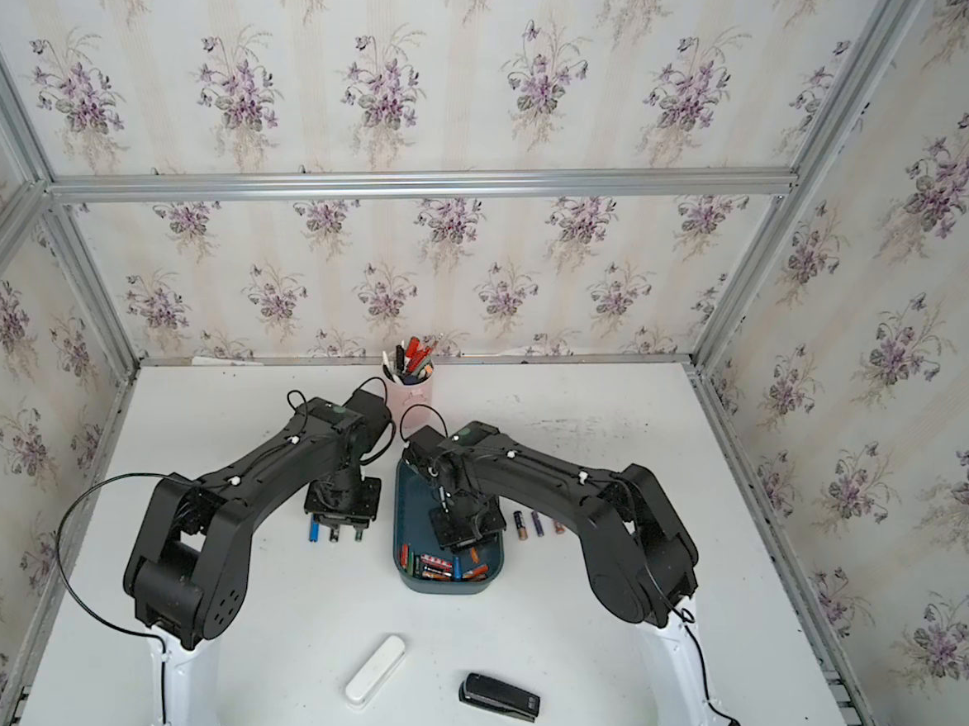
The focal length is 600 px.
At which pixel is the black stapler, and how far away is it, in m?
(477, 689), 0.791 m
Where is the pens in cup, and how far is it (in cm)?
(411, 364), 108.6 cm
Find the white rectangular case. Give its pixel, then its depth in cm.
(362, 685), 79.6 cm
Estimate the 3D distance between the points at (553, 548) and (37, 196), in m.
0.965
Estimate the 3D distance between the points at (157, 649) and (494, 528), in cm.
47.6
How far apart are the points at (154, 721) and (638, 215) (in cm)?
103.2
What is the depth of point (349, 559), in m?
0.972
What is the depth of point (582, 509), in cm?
56.5
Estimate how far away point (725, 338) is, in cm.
120.2
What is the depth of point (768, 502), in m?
1.081
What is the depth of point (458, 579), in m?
0.921
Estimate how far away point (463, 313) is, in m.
1.194
